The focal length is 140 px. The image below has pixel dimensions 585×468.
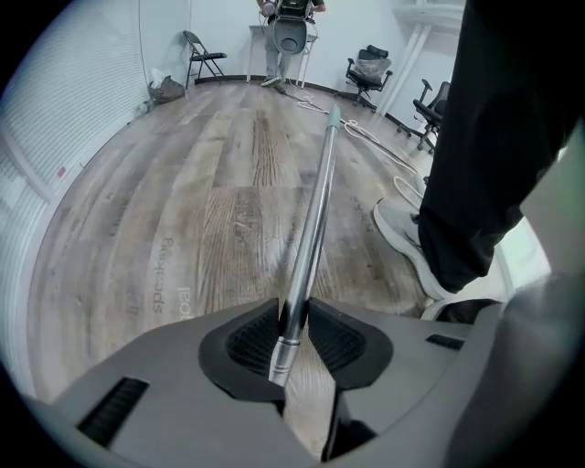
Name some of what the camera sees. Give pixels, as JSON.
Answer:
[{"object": "metal handle", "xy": [315, 210]}]

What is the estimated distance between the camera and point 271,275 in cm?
19.3

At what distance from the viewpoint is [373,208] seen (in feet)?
1.004

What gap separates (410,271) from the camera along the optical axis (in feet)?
0.788

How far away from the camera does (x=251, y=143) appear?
0.351 m

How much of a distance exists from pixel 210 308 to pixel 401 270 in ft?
1.138

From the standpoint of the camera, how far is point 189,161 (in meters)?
0.277

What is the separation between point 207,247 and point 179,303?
92mm

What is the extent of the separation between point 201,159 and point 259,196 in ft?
0.661

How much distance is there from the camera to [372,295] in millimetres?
203

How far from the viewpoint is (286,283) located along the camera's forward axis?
0.191 metres

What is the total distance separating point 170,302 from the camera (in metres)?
0.144

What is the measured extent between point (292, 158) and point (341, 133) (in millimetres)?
388

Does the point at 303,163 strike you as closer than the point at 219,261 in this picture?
No

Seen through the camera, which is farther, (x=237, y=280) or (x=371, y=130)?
(x=371, y=130)

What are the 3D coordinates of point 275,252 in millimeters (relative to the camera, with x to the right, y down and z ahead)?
(-25, 30, 211)

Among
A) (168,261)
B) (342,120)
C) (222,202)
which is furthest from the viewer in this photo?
(342,120)

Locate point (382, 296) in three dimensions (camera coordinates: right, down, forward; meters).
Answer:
(0.159, 0.111, 0.205)
